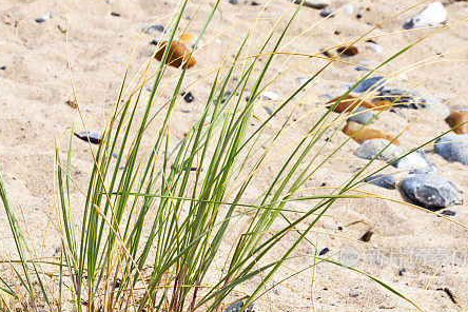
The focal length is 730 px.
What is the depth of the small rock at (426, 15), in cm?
430.5
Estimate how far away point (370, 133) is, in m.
3.145
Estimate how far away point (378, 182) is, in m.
2.918
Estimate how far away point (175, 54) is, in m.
3.240
